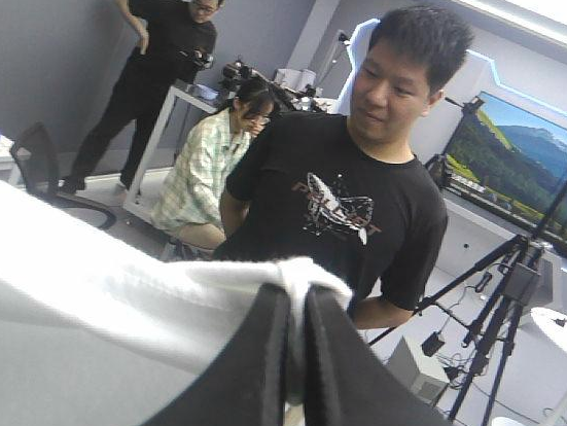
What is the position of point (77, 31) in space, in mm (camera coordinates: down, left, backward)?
(-820, 927, -2284)

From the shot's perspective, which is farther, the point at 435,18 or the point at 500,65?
the point at 500,65

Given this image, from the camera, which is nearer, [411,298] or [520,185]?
[411,298]

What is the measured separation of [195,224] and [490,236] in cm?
259.9

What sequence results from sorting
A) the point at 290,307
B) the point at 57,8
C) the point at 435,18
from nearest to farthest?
the point at 290,307, the point at 435,18, the point at 57,8

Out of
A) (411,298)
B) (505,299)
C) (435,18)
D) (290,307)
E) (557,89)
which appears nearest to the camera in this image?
(290,307)

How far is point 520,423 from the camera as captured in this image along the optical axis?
2.663m

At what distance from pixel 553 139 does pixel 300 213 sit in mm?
3207

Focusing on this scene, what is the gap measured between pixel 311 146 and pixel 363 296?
317 millimetres

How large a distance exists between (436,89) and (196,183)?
49.34 inches

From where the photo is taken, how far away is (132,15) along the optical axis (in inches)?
94.96

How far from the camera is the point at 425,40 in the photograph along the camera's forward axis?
72.6cm

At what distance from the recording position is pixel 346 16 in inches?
155.51

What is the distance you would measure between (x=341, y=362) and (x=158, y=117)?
2672 millimetres

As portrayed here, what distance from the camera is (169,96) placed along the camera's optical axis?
2.566 meters

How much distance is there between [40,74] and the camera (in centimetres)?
224.8

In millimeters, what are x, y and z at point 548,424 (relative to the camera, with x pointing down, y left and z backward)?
(1014, -1276, -2506)

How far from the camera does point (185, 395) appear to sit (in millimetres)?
75

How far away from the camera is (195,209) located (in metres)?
1.921

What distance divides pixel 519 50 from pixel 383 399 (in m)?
3.977

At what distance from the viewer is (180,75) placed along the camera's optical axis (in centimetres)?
252.4

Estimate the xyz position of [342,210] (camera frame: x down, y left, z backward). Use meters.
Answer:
(-0.005, -0.105, -0.908)

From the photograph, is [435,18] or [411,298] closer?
[435,18]
